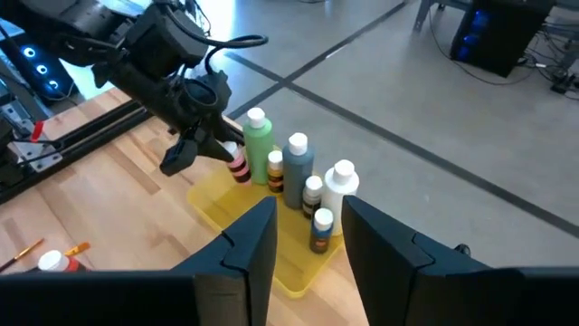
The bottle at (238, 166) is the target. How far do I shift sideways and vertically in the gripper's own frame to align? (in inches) 3.8 in to the left / 5.2 in down.
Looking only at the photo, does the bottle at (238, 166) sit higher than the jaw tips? Yes.
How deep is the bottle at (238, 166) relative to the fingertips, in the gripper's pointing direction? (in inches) 14.7 in.
